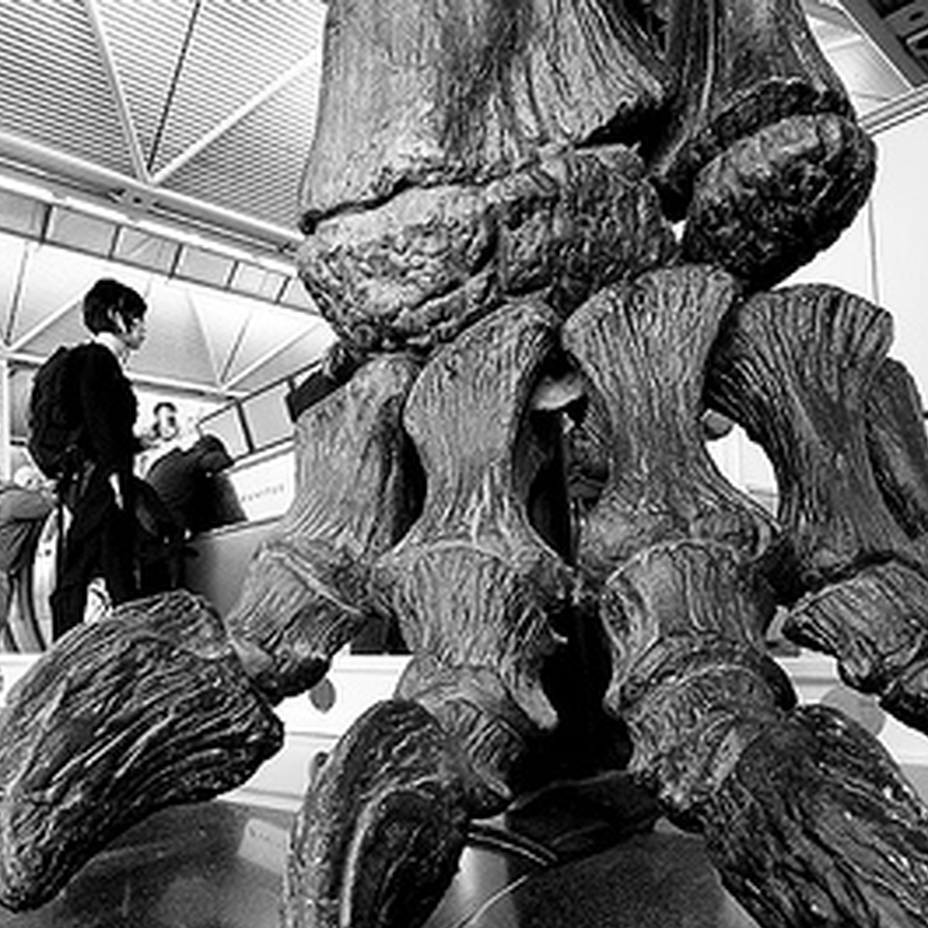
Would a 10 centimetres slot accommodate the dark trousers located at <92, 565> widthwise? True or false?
False
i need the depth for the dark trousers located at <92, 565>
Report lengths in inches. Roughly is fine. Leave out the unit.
164
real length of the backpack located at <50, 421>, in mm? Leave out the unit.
420
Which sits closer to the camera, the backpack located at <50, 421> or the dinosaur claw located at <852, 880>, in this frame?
dinosaur claw
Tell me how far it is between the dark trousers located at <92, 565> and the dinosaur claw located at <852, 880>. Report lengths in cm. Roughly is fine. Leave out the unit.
349
